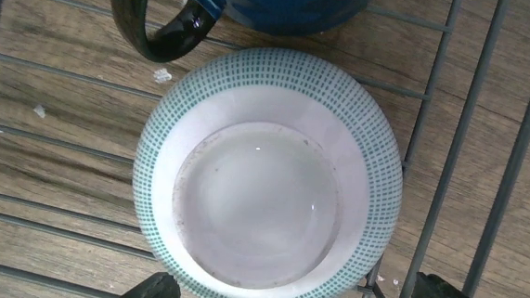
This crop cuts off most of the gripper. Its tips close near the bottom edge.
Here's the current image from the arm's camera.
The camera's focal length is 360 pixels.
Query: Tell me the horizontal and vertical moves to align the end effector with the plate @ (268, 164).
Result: Needs 8 mm left and 29 mm up to point at the plate.
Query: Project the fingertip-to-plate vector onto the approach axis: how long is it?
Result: It's 19 mm.
